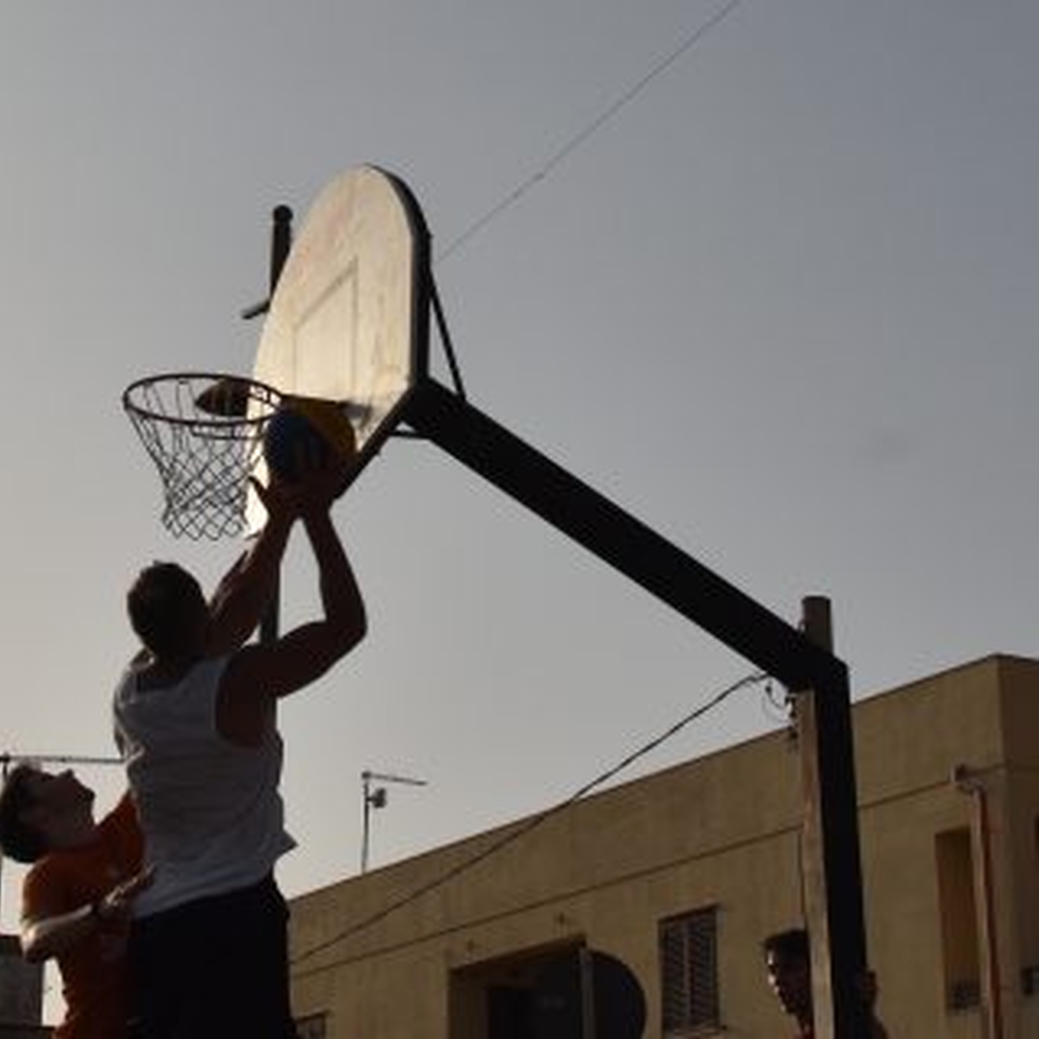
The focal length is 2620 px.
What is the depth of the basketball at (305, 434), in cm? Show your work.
Edges: (263, 440), (357, 441)
Physical size ≈ 31.5 cm
Size in the image = √((357 − 263)² + (441 − 440)²) = 94 px
Depth = focal length × physical size / size in the image = 2620 × 31.5 / 94 = 878.0 cm
